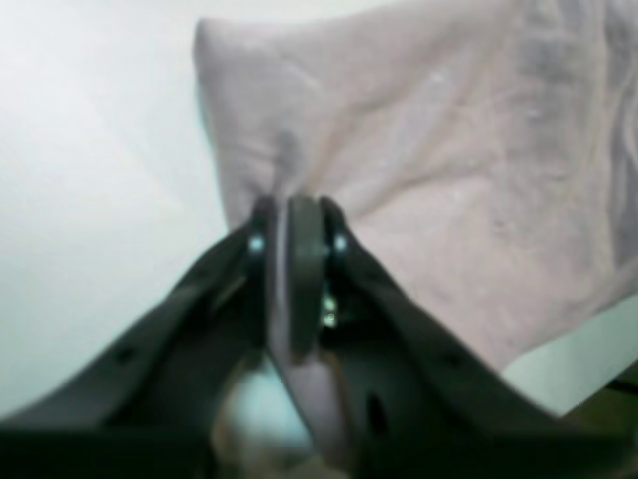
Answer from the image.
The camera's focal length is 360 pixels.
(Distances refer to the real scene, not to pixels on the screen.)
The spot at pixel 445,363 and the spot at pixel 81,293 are 0.093 meters apart.
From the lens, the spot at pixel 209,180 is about 0.112 meters away.
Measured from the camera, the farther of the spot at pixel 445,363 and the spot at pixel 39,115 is the spot at pixel 39,115.
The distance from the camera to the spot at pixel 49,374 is 0.090 meters.
